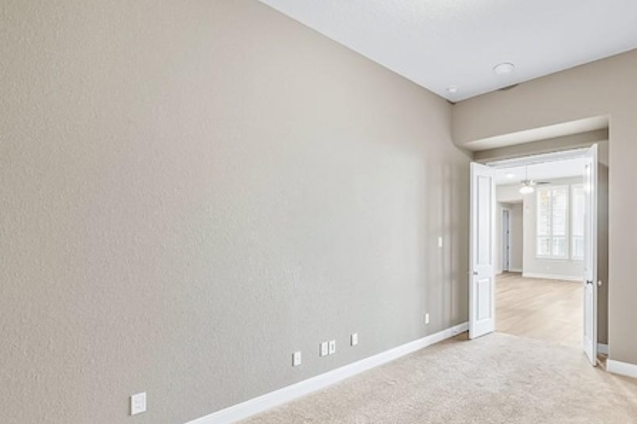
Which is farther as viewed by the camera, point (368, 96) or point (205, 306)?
point (368, 96)

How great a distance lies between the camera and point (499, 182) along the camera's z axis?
1132 centimetres

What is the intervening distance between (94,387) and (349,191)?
2433 mm

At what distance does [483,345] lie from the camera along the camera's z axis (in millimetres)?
4211

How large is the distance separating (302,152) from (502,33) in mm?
2059

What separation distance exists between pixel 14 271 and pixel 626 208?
4.70 meters

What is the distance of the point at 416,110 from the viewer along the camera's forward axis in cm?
440

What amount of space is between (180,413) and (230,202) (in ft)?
4.81

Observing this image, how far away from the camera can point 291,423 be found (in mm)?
2603

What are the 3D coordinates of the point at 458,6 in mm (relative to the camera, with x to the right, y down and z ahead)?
(1113, -1599, 2892)

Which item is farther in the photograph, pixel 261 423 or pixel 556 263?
pixel 556 263

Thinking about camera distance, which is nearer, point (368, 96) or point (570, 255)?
point (368, 96)

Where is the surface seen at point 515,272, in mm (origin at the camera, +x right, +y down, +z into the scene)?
(6799, 2093, 11721)

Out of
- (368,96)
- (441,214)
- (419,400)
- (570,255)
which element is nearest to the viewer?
(419,400)

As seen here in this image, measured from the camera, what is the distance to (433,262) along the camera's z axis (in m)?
4.44

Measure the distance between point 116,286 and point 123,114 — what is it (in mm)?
1029

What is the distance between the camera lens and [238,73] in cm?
292

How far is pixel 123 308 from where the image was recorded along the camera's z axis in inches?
90.6

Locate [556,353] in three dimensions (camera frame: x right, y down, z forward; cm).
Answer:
(275, 163, 379)

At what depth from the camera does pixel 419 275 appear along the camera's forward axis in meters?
4.25

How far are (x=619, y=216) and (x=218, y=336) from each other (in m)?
3.84

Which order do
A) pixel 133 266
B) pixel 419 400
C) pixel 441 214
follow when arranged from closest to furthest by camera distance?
1. pixel 133 266
2. pixel 419 400
3. pixel 441 214

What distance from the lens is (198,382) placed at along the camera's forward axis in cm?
254
